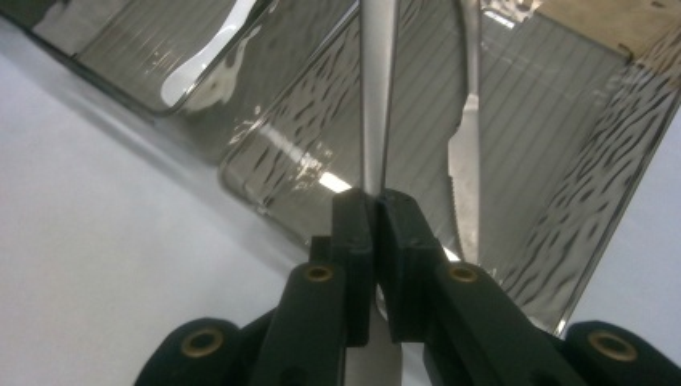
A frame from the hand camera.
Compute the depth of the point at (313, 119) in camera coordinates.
~8.4in
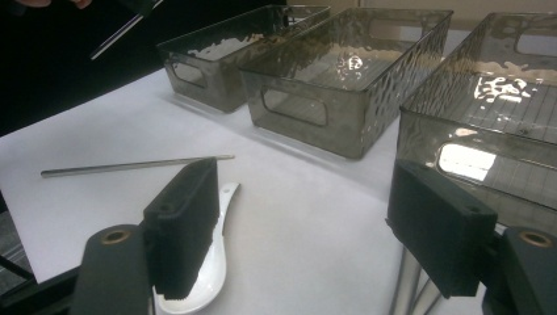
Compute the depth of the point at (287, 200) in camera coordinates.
~10.4in
